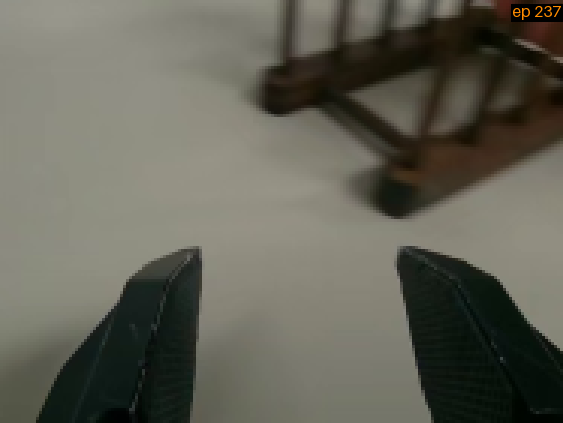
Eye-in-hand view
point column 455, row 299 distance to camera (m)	0.077
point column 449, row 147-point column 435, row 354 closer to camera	point column 435, row 354
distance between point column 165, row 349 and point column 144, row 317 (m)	0.006
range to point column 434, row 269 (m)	0.087
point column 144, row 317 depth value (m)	0.070
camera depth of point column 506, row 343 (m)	0.068
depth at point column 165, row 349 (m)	0.071
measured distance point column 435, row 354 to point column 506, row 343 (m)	0.020
